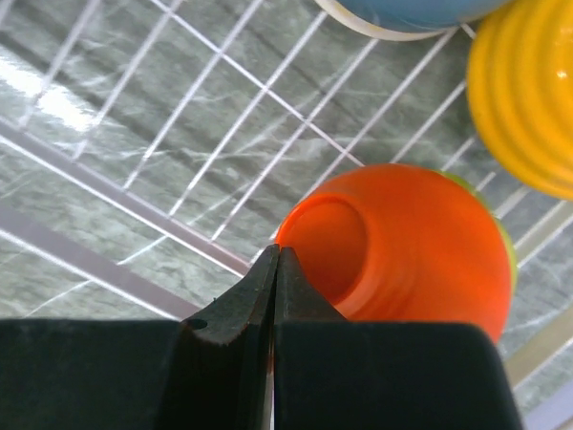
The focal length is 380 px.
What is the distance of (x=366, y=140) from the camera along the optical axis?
24.5 centimetres

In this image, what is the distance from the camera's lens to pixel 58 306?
26.8 cm

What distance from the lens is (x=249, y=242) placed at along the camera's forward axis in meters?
0.265

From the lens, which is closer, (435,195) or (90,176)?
(435,195)

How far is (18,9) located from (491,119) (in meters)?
0.246

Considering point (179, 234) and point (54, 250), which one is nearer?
point (54, 250)

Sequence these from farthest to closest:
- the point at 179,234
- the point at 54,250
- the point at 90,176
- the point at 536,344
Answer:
the point at 179,234
the point at 90,176
the point at 536,344
the point at 54,250

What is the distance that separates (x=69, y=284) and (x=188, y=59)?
173mm

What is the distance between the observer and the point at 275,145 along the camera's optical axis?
23.9 cm

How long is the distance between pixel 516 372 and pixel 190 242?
0.687ft

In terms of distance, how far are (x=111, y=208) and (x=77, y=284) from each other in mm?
64

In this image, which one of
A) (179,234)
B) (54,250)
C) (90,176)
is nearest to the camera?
(54,250)

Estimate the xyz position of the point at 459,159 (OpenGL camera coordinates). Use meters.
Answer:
(0.121, 0.039, -0.259)

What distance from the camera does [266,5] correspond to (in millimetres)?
205

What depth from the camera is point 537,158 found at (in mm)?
169

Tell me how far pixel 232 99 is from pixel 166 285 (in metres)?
0.139

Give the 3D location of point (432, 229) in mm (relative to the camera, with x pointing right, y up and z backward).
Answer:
(57, -6, -146)

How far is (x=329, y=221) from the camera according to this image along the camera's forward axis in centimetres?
15.2

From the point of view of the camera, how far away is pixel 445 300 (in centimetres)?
13.8

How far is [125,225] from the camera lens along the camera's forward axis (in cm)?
24.9

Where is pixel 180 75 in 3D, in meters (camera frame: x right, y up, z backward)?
(-0.061, 0.080, -0.215)

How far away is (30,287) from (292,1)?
9.92 inches

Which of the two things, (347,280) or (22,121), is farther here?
(22,121)
